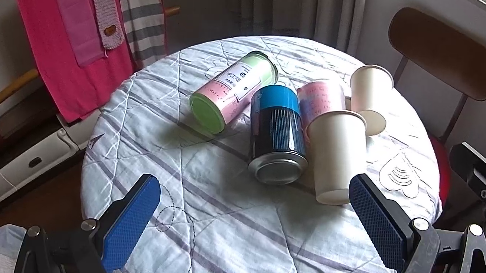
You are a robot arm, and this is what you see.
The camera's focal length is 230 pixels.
Input: If a laser dot intended for the green-lidded canister fell on the pink cup, would the dot be off to the left or right of where it should be?
Output: right
Input: Which direction would be a mistaken instruction for sliding from the pink cup over to the green-lidded canister in this image, right or left?
Output: right
